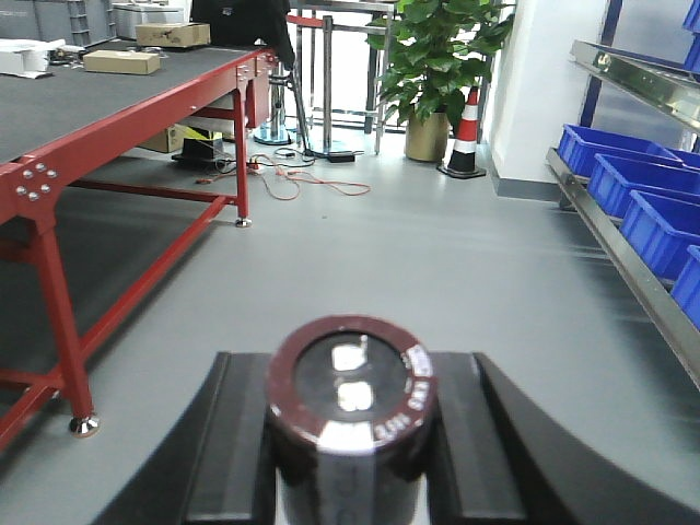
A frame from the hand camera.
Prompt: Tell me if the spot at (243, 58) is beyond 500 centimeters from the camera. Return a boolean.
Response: false

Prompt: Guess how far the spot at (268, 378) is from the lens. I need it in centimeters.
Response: Depth: 9.4 centimeters.

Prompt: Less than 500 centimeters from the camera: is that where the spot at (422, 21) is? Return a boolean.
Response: true

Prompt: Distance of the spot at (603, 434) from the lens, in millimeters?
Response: Close to 1548 millimeters.

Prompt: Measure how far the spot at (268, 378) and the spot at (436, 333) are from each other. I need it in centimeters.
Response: Roughly 186.8 centimeters in a straight line.

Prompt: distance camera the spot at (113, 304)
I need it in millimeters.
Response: Around 1968 millimeters.

